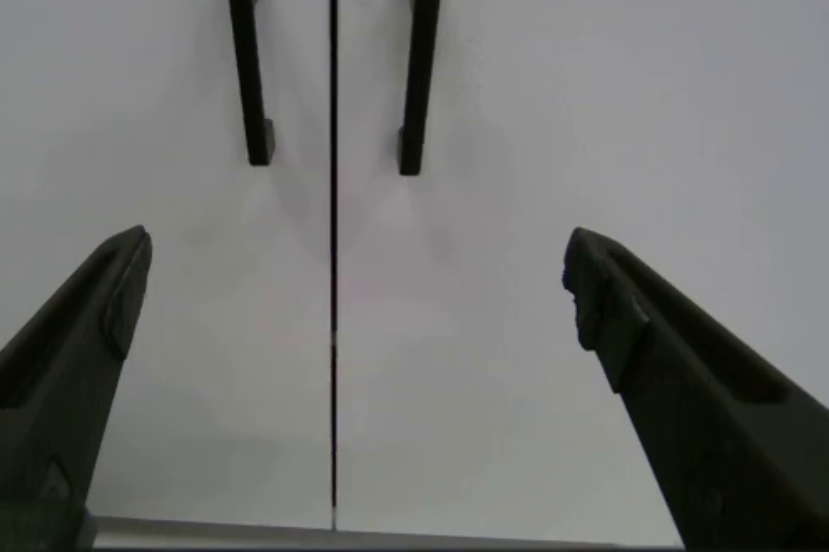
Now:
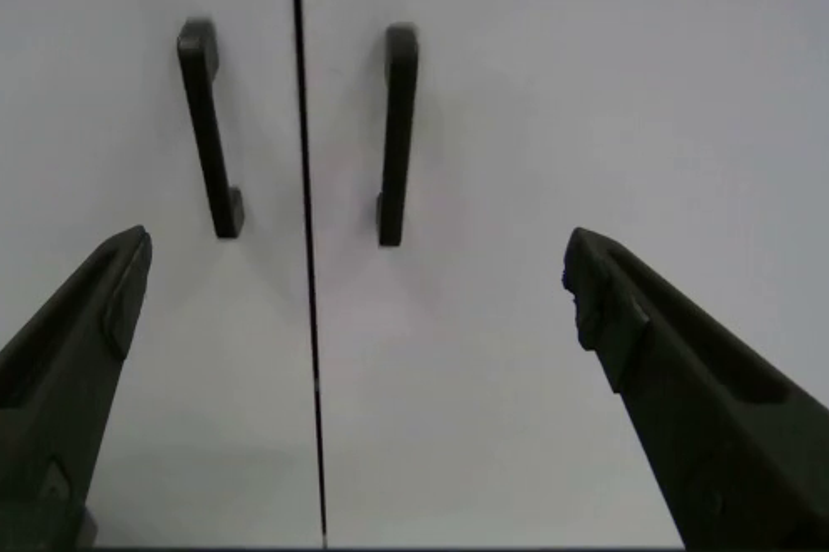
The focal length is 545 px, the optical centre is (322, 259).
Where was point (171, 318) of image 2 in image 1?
[199, 254]
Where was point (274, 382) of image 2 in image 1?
[294, 322]
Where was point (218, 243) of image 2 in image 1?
[250, 170]
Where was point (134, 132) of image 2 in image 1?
[176, 64]
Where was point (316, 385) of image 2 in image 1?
[334, 327]
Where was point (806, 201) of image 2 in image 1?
[804, 138]
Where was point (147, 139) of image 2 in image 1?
[188, 71]
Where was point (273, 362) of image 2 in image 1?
[294, 300]
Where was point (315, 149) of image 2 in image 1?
[343, 80]
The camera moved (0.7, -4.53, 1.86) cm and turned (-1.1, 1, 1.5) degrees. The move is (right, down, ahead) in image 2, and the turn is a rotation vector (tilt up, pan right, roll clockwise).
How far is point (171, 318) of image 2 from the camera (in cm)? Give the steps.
Match in image 1: (199, 254)
Lens distortion: small
Corrected for the turn = (199, 254) rotated by (1.1, -1, -1.5) degrees = (189, 247)
Disparity in y = 247 − 318 = -71 px
Pixels from centre = 247 − 259 = -12 px
Depth = (focal length × move down − pixels from centre × move ahead) ÷ disparity = (545 × (-4.53) − (-12) × 1.86) ÷ (-71) = (-2468.85 − (-22.32)) ÷ (-71) = -2446.53 ÷ (-71) = 34.5 cm
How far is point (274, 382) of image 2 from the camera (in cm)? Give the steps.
Match in image 1: (294, 322)
Lens distortion: small
Corrected for the turn = (294, 322) rotated by (1.1, -1, -1.5) degrees = (286, 312)
Disparity in y = 312 − 382 = -70 px
Pixels from centre = 312 − 259 = 53 px
Depth = (focal length × move down − pixels from centre × move ahead) ÷ disparity = (545 × (-4.53) − 53 × 1.86) ÷ (-70) = (-2468.85 − 98.58) ÷ (-70) = -2567.43 ÷ (-70) = 36.7 cm
